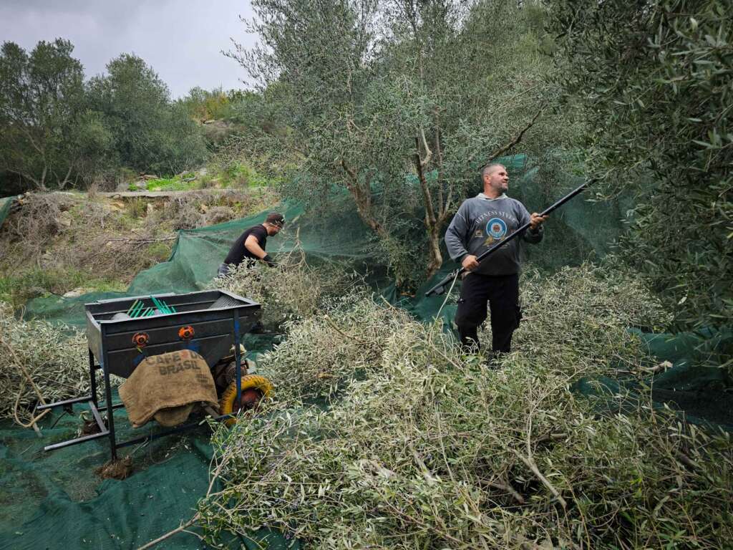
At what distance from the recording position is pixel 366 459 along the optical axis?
2.37 metres

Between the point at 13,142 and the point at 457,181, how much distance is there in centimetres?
1500

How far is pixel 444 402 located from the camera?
2.80 meters

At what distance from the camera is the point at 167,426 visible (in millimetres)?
3590

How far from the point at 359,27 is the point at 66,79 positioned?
14347 millimetres

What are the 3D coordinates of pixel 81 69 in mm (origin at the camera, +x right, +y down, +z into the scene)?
(-9430, -6803, 17516)

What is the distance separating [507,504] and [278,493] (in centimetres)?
113

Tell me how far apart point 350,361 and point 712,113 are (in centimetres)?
320

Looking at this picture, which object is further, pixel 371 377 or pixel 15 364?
pixel 15 364

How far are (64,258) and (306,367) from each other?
874cm

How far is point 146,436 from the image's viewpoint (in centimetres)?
363

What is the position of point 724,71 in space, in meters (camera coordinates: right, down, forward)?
(1.10, -0.62, 1.63)

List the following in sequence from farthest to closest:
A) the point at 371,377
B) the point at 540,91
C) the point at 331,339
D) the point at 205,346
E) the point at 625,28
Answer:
the point at 540,91 → the point at 331,339 → the point at 205,346 → the point at 371,377 → the point at 625,28

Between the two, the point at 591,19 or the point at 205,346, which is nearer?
the point at 591,19

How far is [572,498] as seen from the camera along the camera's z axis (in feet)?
7.57

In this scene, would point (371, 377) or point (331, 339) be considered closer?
point (371, 377)

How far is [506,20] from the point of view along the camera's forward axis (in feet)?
24.2

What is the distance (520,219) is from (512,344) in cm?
119

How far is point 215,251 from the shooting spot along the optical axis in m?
8.12

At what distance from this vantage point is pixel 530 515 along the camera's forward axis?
2.13 metres

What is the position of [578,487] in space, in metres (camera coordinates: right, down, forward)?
(0.93, 0.94, 2.34)

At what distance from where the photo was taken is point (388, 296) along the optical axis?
7.29 metres

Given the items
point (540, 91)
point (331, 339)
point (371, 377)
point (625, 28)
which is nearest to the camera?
point (625, 28)
